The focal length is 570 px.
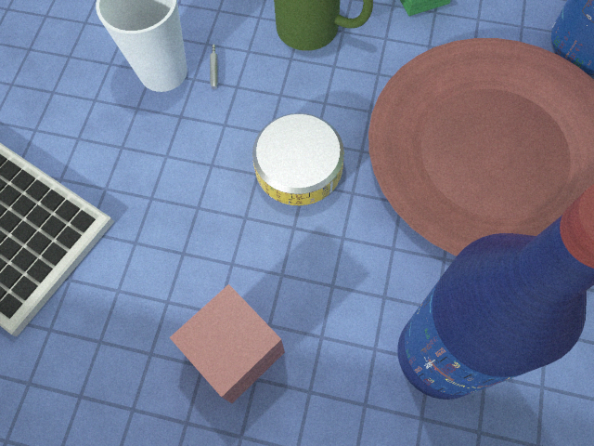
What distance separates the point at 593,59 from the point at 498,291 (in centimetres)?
39.8

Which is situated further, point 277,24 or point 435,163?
point 277,24

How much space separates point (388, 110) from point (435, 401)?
275mm

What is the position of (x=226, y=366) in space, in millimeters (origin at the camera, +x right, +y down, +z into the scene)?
(-52, 107, 423)

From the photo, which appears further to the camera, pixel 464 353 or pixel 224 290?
pixel 224 290

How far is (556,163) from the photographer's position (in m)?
0.543

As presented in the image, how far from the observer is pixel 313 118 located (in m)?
0.533

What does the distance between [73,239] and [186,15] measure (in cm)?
28.2

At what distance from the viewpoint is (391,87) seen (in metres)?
0.564

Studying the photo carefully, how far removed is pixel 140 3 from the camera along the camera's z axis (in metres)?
0.546

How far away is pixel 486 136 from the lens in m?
0.556

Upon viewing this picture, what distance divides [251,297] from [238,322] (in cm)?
7.0

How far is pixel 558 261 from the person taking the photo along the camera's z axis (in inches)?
8.96

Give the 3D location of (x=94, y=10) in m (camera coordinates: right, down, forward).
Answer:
(-0.227, -0.237, 0.633)

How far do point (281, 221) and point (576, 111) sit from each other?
0.310m

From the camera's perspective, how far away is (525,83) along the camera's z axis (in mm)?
574

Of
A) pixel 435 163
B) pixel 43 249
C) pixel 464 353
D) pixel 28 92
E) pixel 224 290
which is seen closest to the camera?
pixel 464 353

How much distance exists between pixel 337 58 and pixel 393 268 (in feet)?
0.782

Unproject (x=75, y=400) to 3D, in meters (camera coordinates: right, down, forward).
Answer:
(-0.186, 0.149, 0.475)

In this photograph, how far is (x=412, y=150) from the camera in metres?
0.549

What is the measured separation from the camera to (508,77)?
57.6 centimetres

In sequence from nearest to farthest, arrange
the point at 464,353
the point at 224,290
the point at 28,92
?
the point at 464,353 < the point at 224,290 < the point at 28,92
